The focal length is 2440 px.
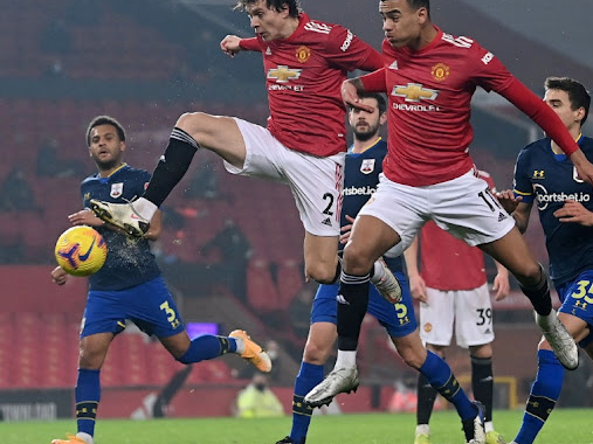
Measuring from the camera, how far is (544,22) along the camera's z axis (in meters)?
36.4

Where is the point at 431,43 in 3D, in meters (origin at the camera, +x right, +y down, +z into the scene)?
(0.68, -0.91, 12.42)

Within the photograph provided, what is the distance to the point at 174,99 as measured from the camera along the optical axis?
46111 mm

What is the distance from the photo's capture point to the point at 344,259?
12.7m

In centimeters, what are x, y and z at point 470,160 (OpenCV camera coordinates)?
(92, -32, 1290)

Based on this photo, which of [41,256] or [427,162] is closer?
[427,162]

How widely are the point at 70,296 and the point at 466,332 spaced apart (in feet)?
58.3

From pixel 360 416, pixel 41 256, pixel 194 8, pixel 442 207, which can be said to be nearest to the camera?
pixel 442 207

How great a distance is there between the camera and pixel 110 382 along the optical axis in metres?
33.2

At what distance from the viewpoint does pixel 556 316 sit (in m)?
12.6

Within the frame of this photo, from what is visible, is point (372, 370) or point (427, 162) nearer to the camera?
point (427, 162)

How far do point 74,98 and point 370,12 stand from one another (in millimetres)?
19201

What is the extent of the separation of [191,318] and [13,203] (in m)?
6.35

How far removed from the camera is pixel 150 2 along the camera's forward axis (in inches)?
1950

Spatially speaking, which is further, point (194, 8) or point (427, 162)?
point (194, 8)

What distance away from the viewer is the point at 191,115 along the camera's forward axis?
1346cm

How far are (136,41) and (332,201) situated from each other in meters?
34.3

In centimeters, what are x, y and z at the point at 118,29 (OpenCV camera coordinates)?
(-353, -382, 4862)

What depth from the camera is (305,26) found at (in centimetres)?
1389

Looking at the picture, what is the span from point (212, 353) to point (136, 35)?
32.3 meters

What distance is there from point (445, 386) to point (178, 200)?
2337 cm

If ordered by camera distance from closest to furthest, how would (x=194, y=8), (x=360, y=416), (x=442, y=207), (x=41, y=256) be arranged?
(x=442, y=207)
(x=360, y=416)
(x=41, y=256)
(x=194, y=8)

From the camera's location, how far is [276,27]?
13.7m
